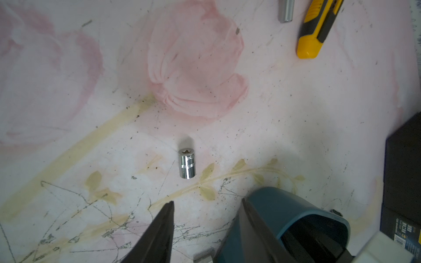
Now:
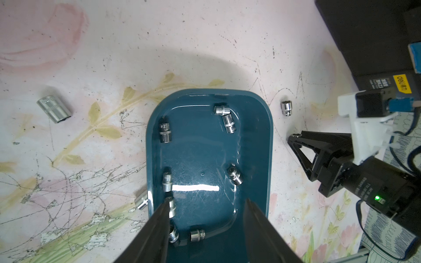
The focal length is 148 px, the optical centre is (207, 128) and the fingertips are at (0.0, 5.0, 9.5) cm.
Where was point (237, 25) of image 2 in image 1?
[335, 137]
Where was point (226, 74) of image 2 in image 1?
[309, 173]
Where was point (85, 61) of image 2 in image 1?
[226, 126]
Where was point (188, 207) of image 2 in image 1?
out of view
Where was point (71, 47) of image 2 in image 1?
[224, 110]
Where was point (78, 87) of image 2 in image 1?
[209, 146]
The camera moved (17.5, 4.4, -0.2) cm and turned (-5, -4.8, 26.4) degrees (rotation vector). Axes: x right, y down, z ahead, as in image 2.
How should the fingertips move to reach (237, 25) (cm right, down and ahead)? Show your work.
Same point in image 1: (335, 137)
Lens distortion: small
Without the rotation = (335, 137) rotated by (5, 4.8, -26.4) degrees = (347, 58)
Parallax in x = 347 − 237 = 110 px
Pixels from centre = 347 − 207 = 140 px
Depth = (focal length × move right − pixels from centre × move ahead) / parallax = (148 × 17.5 − 140 × (-0.2)) / 110 = (2590 − (-28)) / 110 = 2618 / 110 = 23.8 cm
Right of the camera ≈ 4.8 cm
Down from the camera ≈ -15.5 cm
From the fingertips = (right, down, depth) − fingertips = (4.8, -15.5, 23.8) − (0.0, 5.0, 9.5) = (4.8, -20.5, 14.3) cm
If I closed now, would that point be between the fingertips? no
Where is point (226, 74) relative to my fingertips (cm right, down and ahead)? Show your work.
Same point in image 1: (309, 173)
Lens distortion: small
Without the rotation = (309, 173) rotated by (5, 4.8, -26.4) degrees = (334, 107)
Parallax in x = 334 − 226 = 108 px
Pixels from centre = 334 − 207 = 127 px
Depth = (focal length × move right − pixels from centre × move ahead) / parallax = (148 × 17.5 − 127 × (-0.2)) / 108 = (2590 − (-25.4)) / 108 = 2615.4 / 108 = 24.2 cm
Right of the camera ≈ 3.1 cm
Down from the camera ≈ -8.2 cm
From the fingertips = (right, down, depth) − fingertips = (3.1, -8.2, 24.2) − (0.0, 5.0, 9.5) = (3.1, -13.2, 14.7) cm
If I closed now, would that point be between the fingertips? no
